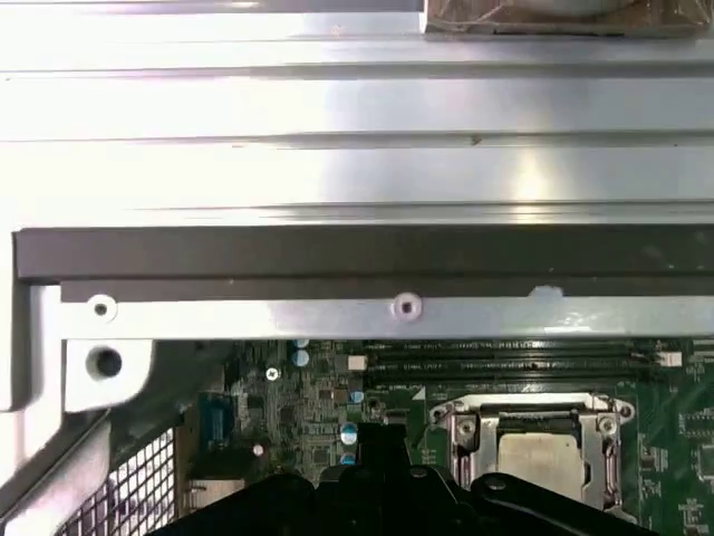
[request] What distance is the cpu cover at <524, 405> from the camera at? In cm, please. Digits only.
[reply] 21.8
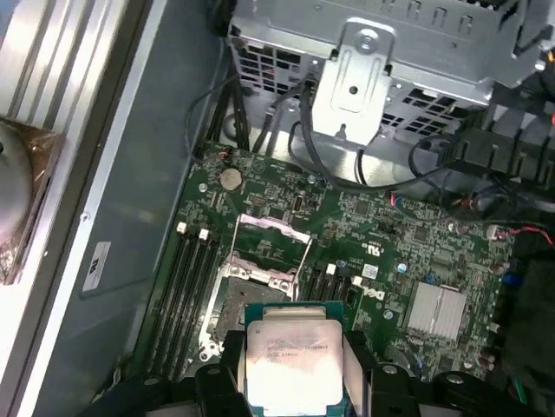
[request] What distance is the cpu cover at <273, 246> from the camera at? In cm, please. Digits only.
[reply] 31.4
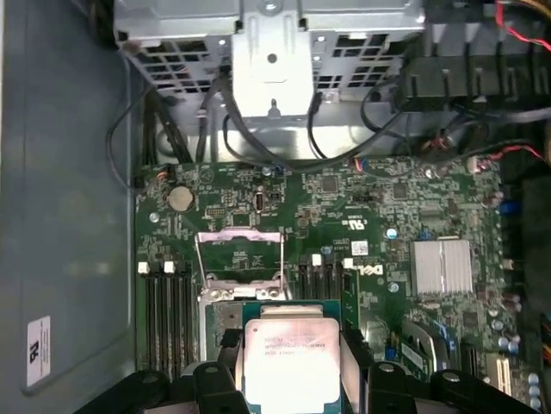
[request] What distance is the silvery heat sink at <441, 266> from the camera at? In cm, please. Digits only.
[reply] 26.7
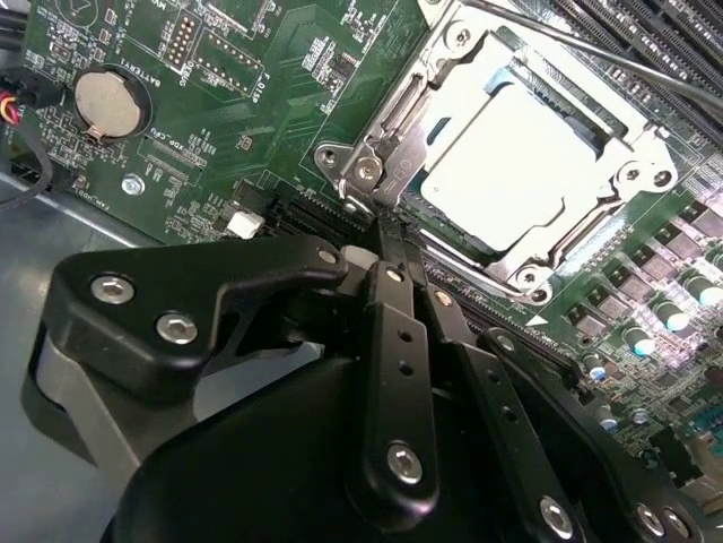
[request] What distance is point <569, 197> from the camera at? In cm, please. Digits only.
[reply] 14.2
